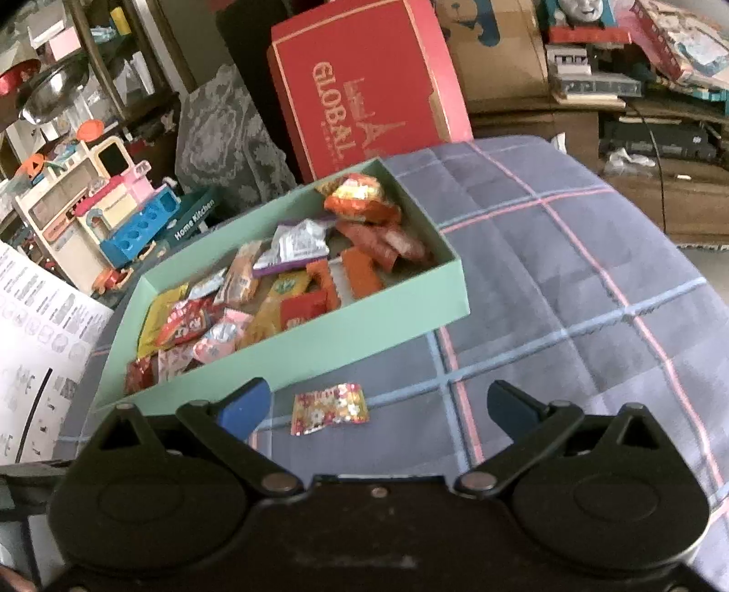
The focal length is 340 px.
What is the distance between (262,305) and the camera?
1.081ft

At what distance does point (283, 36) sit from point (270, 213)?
41.7cm

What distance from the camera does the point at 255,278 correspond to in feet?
1.192

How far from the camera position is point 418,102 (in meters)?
0.528

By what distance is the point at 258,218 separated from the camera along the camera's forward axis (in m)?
0.411

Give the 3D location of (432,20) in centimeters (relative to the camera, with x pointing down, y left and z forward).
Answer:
(-51.3, -9.9, 45.4)

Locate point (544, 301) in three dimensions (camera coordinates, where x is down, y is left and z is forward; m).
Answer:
(0.000, -0.132, 0.247)

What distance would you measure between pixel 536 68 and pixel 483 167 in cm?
35.7

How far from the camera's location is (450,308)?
10.03 inches

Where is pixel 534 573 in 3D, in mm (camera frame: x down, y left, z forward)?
(39, -22, 32)

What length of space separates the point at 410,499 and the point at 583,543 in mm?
31

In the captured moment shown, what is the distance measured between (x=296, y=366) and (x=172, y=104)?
1.405 metres

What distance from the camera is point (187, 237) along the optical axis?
2.855 ft

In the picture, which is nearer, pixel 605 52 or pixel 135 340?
pixel 135 340

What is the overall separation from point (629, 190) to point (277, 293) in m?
0.781

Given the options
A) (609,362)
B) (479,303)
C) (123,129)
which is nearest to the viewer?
(609,362)

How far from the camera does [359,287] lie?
0.289 meters

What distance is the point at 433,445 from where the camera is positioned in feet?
0.662

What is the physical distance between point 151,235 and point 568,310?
3.319 feet

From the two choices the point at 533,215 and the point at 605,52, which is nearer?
the point at 533,215

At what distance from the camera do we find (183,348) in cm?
32.6

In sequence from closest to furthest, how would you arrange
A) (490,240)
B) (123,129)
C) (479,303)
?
(479,303)
(490,240)
(123,129)

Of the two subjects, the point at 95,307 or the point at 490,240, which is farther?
the point at 95,307
